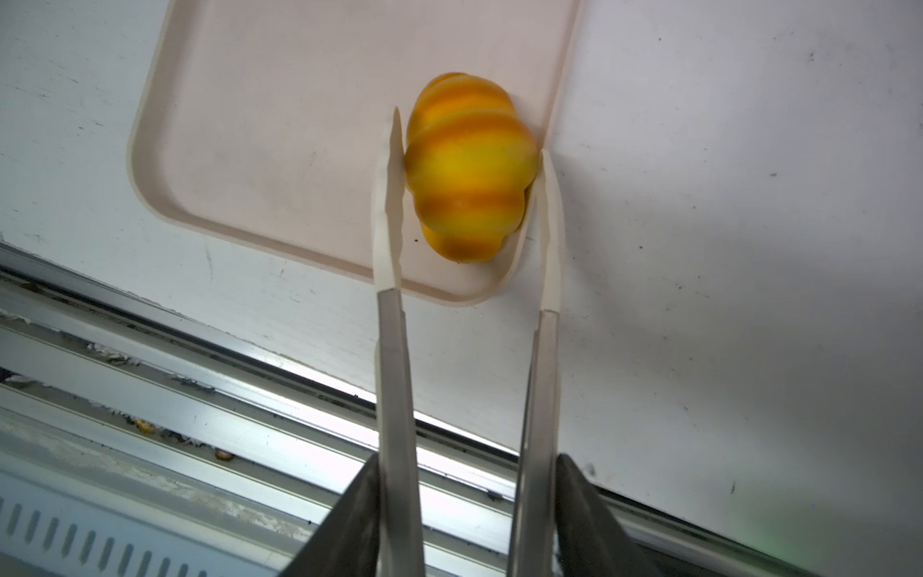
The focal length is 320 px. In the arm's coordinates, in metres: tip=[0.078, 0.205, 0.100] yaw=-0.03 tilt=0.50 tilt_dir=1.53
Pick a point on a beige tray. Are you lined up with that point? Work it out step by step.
Beige tray: pixel (277, 81)
Spot straight below the gripper: (464, 385)
Offset right in the picture ≈ -0.112 m
Offset up in the picture ≈ 0.166 m
Picture right, in the arm's axes = (cos(yaw), sin(yaw)) = (cos(-0.03), sin(-0.03)) = (1.000, -0.030)
Picture up, in the arm's axes = (-sin(yaw), cos(yaw)) = (0.030, 1.000)
Move = offset right × picture right + offset up × picture up = -0.112 × (1.000, -0.030) + 0.166 × (0.030, 1.000) = (-0.107, 0.169) m
New position = tip + move = (0.078, 0.205) + (-0.107, 0.169) = (-0.029, 0.374) m
Length of the move = √((-0.107)² + 0.169²) = 0.200 m
Lined up (within 0.02 m)? 0.200 ≥ 0.02, so no
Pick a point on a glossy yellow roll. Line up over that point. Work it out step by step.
Glossy yellow roll: pixel (472, 149)
Spot straight below the gripper: (464, 385)
Offset right in the picture ≈ 0.003 m
Offset up in the picture ≈ 0.106 m
Picture right, in the arm's axes = (cos(yaw), sin(yaw)) = (cos(-0.03), sin(-0.03)) = (1.000, -0.030)
Picture up, in the arm's axes = (-sin(yaw), cos(yaw)) = (0.030, 1.000)
Move = offset right × picture right + offset up × picture up = 0.003 × (1.000, -0.030) + 0.106 × (0.030, 1.000) = (0.006, 0.106) m
New position = tip + move = (0.078, 0.205) + (0.006, 0.106) = (0.084, 0.311) m
Length of the move = √(0.006² + 0.106²) = 0.106 m
Lined up before moving (within 0.02 m)? 0.106 ≥ 0.02, so no
